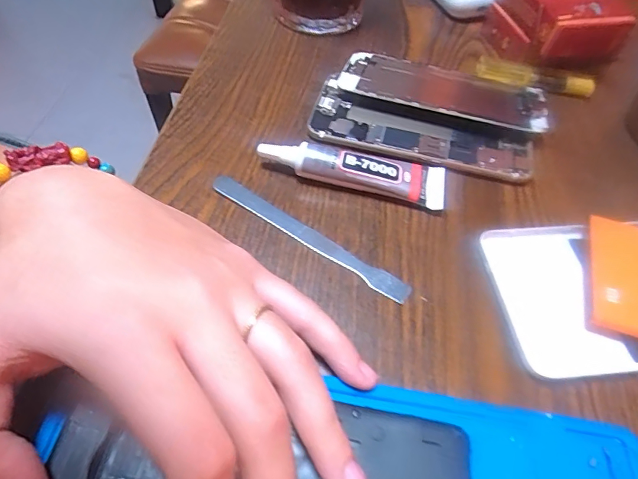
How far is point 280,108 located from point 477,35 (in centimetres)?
18.6

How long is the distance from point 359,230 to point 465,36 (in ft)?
0.745

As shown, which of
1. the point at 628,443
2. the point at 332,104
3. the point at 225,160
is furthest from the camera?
the point at 332,104

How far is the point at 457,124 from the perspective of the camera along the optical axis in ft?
0.899

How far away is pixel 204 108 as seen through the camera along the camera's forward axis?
27.4 centimetres

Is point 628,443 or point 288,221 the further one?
point 288,221

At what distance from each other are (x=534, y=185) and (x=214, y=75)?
22.3 centimetres

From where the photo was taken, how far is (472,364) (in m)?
0.185

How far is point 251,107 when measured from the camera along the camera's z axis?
279mm

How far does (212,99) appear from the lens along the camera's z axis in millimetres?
280

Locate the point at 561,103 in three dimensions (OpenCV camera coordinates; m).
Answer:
(0.167, -0.094, 0.293)

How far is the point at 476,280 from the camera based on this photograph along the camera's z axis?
0.688 feet

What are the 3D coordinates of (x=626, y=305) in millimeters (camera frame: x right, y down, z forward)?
(140, 30, 195)

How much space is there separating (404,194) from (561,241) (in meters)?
0.087

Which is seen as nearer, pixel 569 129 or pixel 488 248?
pixel 488 248

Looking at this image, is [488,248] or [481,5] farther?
[481,5]

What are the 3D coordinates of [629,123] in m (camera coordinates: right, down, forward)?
(0.203, -0.076, 0.279)

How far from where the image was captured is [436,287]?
0.681 feet

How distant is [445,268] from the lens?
0.213m

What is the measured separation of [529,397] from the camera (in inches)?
7.05

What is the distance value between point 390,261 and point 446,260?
29 mm

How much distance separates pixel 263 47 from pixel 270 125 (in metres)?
0.090

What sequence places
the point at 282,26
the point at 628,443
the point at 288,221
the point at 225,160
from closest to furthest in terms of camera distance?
the point at 628,443 → the point at 288,221 → the point at 225,160 → the point at 282,26
